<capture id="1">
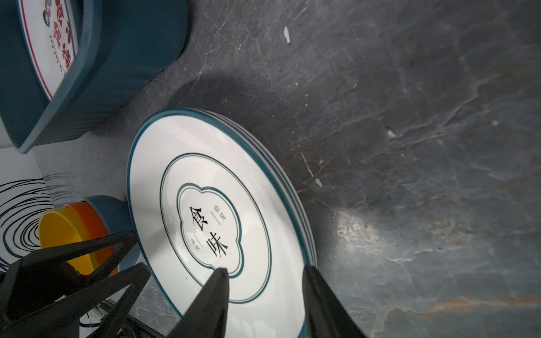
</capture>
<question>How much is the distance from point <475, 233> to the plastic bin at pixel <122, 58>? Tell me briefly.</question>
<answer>Straight line: 222 mm.</answer>
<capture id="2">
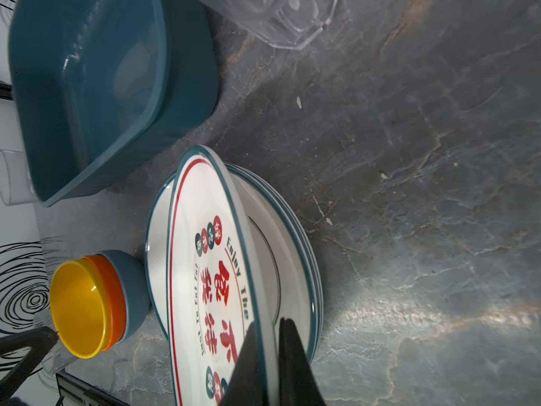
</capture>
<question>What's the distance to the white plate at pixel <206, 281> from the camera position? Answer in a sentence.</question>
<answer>I'd say 183 mm.</answer>
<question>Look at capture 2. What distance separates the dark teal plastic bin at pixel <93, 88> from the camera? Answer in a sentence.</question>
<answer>It's roughly 345 mm from the lens.</answer>
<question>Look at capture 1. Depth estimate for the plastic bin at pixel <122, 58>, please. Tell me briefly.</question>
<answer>Approximately 125 mm.</answer>
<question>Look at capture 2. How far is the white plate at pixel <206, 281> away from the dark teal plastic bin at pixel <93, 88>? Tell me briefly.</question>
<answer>Roughly 352 mm in a straight line.</answer>
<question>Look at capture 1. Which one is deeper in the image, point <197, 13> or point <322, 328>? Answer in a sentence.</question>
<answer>That would be point <197, 13>.</answer>
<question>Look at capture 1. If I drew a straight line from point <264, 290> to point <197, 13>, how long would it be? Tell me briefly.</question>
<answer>Close to 205 mm.</answer>
